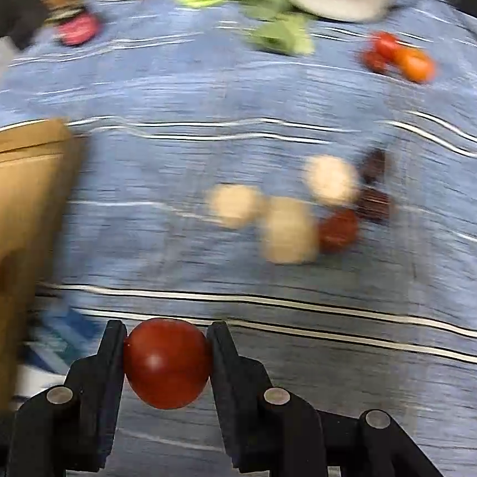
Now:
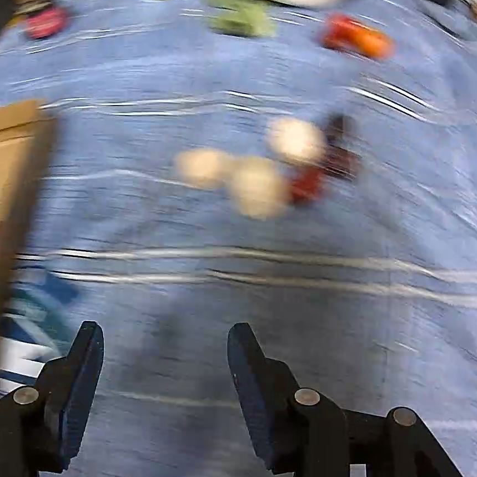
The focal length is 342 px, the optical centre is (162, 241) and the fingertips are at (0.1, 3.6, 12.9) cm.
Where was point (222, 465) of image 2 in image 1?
out of view
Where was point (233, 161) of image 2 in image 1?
[263, 198]
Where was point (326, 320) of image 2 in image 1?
[345, 376]
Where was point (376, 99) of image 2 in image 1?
[415, 131]
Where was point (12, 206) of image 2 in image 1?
[37, 228]
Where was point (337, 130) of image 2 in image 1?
[373, 167]
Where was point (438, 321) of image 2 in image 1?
[458, 383]
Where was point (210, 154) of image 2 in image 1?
[240, 189]
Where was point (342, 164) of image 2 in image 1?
[375, 206]
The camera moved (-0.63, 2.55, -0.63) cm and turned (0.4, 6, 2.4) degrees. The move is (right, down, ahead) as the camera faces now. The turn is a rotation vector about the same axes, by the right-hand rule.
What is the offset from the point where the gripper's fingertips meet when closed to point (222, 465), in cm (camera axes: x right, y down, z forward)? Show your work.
Match in image 1: out of view, so can't triangulate
Depth by eye ≈ 14.5 cm
Right of the camera ≈ 3.1 cm
Down from the camera ≈ 11.4 cm
Offset = (right, down, depth) - fingertips = (3.1, 11.4, 14.5) - (0.1, 3.6, 12.9) = (3.0, 7.8, 1.6) cm
Would closing now pinch that exact spot? no
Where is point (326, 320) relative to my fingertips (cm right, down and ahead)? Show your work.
Match in image 1: (345, 376)
Lens distortion: too large to triangulate
Depth by eye ≈ 16.5 cm
Right of the camera ≈ 8.8 cm
Down from the camera ≈ 4.2 cm
Offset = (right, down, depth) - fingertips = (8.8, 4.2, 16.5) - (0.1, 3.6, 12.9) = (8.7, 0.6, 3.6) cm
Would closing now pinch that exact spot? no
